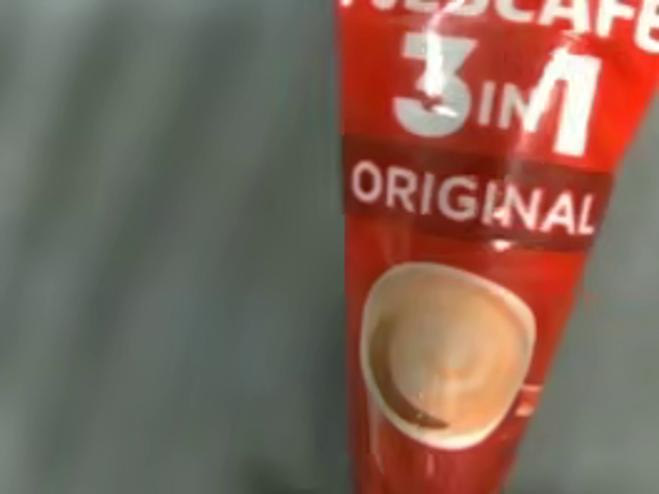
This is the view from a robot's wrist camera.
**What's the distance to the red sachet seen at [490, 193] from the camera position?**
I'd say 65 millimetres.

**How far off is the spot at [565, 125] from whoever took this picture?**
That's 64 millimetres.

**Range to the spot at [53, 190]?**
I'd say 100 millimetres.

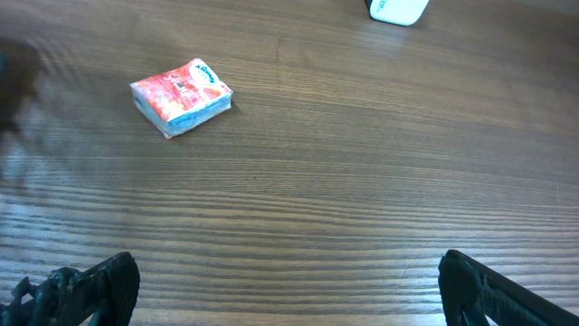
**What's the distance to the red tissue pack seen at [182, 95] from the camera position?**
I'd say 252 millimetres.

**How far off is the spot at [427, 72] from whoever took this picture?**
That's 420 millimetres.

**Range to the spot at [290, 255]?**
I'd say 235 millimetres.

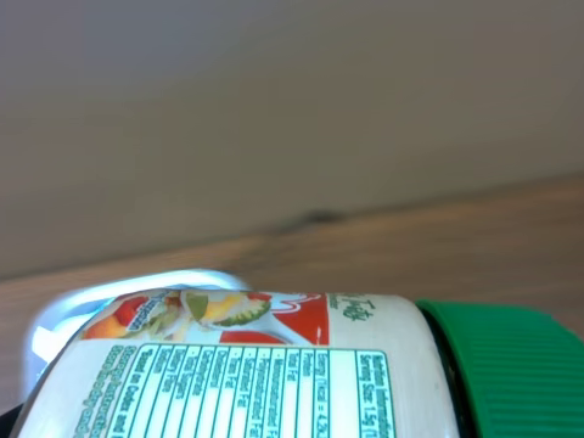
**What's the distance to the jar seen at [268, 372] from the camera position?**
I'd say 57 millimetres.

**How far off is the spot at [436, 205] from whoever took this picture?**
That's 325 millimetres.

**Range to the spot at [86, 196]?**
I'd say 261 millimetres.

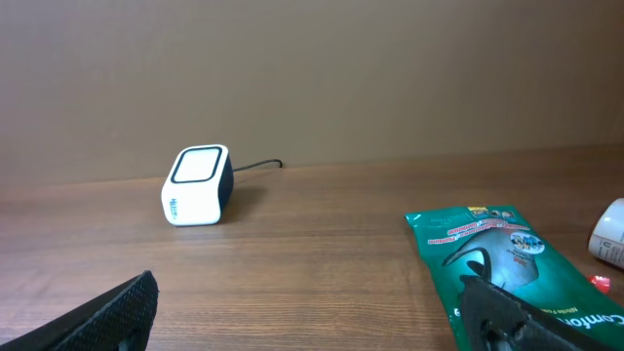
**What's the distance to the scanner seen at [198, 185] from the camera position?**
I'd say 467 millimetres.

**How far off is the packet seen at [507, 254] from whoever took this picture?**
That's 320 millimetres.

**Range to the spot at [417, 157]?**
I'd say 613 millimetres.

